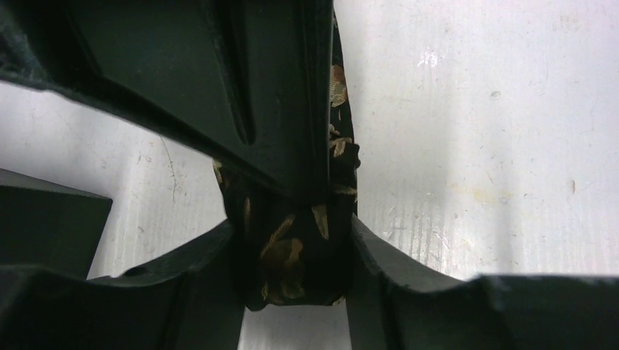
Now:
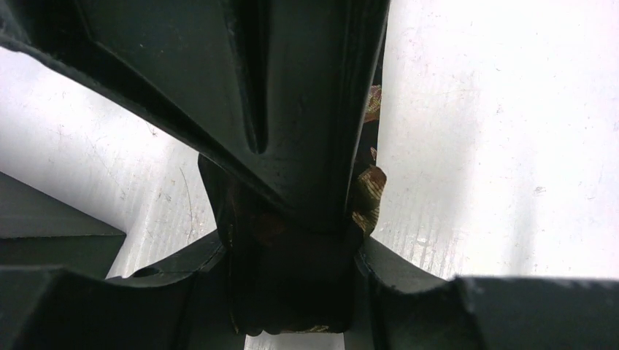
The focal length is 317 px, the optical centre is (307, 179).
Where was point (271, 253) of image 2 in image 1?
moved
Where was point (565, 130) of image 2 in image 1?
[509, 38]
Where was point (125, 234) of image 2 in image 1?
[111, 200]
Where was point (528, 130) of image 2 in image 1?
[475, 44]
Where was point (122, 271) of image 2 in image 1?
[113, 235]
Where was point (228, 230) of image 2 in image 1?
on the gripper
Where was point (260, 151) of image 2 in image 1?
moved
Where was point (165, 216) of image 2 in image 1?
[147, 176]
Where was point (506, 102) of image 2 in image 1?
[452, 21]
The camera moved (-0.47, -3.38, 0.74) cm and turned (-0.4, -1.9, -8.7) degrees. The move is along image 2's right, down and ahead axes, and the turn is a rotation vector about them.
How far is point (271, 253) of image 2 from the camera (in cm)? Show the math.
Match in image 1: it moved, so can't triangulate
Depth by eye ≈ 9.8 cm
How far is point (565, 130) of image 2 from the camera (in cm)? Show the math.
Match in image 1: (509, 38)
Lens distortion: small
With the camera's turn undone = (509, 38) rotated by (0.4, 1.9, 8.7) degrees = (545, 66)
Parallax in y = 66 - 130 = -64 px
Pixels from centre = 66 - 179 = -113 px
Depth = (focal length · move down - pixels from centre · move ahead) / parallax = (317 · (-3.38) - (-113) · 0.74) / (-64) = (-1071.46 - (-83.62)) / (-64) = -987.84 / (-64) = 15.4 cm
